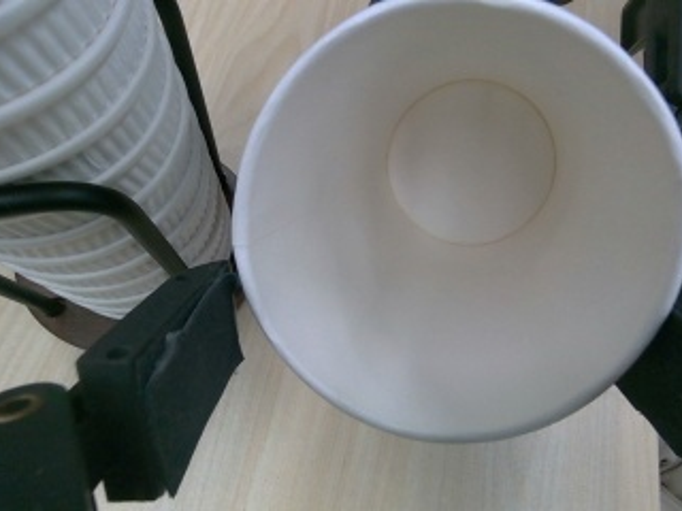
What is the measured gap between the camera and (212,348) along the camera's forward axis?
3.35 inches

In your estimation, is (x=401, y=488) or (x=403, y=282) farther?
(x=401, y=488)

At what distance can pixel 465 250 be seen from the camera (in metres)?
0.138

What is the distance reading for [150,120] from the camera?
0.119 metres

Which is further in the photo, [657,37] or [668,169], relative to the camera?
[657,37]

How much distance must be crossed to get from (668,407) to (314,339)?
2.37 inches

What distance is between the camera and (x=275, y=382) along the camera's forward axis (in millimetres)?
215

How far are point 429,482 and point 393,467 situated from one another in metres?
0.018

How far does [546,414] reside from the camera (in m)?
0.077

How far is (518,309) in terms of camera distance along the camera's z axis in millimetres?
100

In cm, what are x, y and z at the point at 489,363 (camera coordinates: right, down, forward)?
(3.0, 2.2, 9.2)

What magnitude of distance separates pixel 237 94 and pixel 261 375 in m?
0.161

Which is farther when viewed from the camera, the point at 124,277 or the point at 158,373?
the point at 124,277

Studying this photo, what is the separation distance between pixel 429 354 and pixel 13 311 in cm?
20.5

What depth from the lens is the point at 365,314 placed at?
0.101m

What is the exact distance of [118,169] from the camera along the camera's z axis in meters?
0.115

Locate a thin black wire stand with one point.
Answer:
(82, 196)

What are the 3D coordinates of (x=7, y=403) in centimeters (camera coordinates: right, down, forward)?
(-4.4, 1.9, 6.3)
